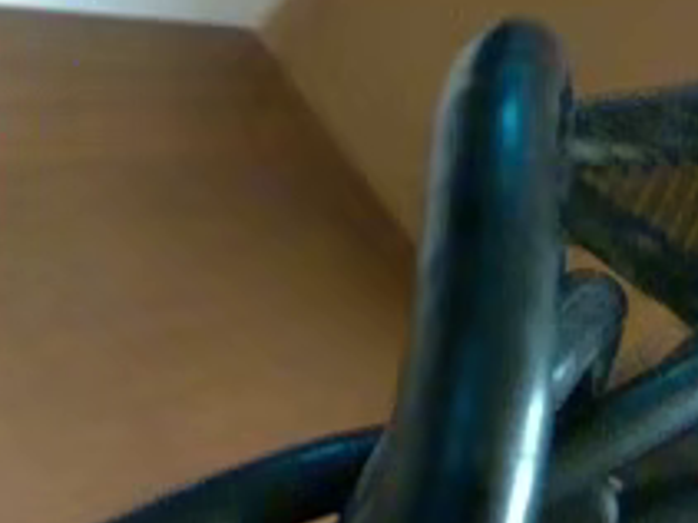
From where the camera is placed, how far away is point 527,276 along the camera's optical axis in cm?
7.5

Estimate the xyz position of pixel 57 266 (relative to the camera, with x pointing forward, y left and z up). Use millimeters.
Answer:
(650, 178, -3)

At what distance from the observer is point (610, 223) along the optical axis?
0.23 metres

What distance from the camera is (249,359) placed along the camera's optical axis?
2.338ft

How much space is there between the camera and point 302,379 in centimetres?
73.7

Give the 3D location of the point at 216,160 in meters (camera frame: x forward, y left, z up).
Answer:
(0.850, 0.105, 0.078)

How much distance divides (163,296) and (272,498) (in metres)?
0.61

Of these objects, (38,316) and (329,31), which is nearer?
(38,316)

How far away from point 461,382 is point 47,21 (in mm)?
805

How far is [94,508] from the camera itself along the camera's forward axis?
21.65 inches

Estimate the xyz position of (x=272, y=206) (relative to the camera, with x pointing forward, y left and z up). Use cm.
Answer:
(85.8, 6.1, 4.2)

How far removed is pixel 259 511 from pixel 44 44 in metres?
0.76

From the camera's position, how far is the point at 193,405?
0.65 metres

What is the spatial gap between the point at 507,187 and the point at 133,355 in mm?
586

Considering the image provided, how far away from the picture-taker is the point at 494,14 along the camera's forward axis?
92.9cm

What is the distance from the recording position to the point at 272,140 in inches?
36.48

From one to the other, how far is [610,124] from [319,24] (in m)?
0.83

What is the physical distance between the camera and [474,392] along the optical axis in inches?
2.76

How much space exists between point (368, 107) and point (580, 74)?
0.20m
